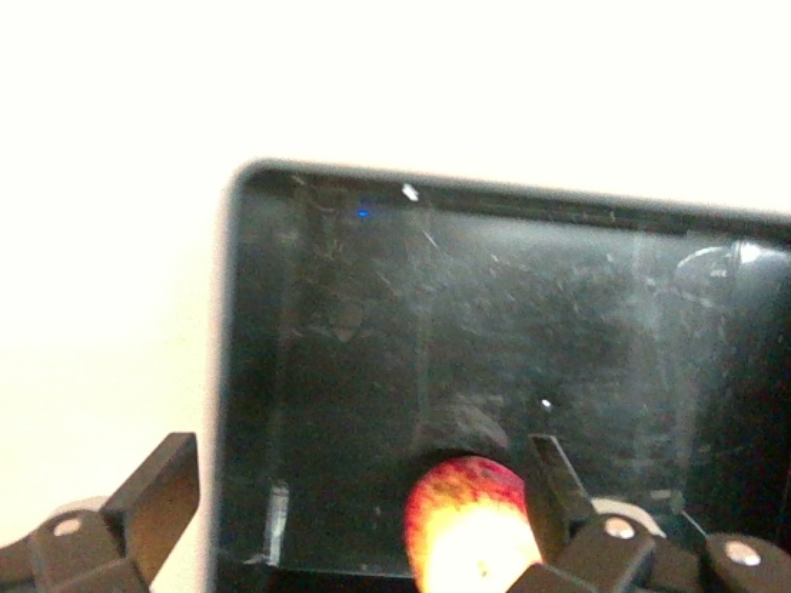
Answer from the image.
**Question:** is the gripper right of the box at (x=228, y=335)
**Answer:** yep

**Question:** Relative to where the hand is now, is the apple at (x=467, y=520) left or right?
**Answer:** right

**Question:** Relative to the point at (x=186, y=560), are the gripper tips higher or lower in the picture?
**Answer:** higher

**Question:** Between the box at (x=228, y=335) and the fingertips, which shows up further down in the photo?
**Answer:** the fingertips

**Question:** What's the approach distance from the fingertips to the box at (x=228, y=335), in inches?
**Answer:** about 2.0 in

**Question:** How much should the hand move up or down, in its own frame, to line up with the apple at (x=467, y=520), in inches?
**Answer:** down: 2.6 in

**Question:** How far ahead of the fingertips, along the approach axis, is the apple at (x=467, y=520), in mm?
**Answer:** about 81 mm

